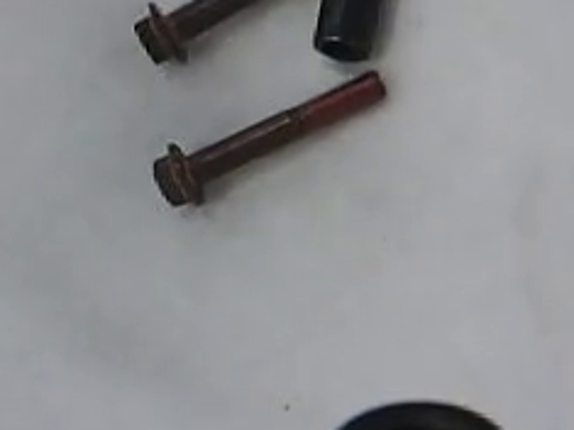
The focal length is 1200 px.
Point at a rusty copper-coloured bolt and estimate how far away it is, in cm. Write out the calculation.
Position in the image: (181, 172)
Endpoints: (159, 189), (364, 74)
Apparent span = √((364 − 159)² + (189 − 74)²) = 235 px
True span ≈ 7.0 cm
Depth = focal length × true span ÷ apparent span = 1200 × 7.0 ÷ 235 = 35.7 cm
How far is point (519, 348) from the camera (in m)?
0.345
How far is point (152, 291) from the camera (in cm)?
37.1
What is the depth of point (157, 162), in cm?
36.3
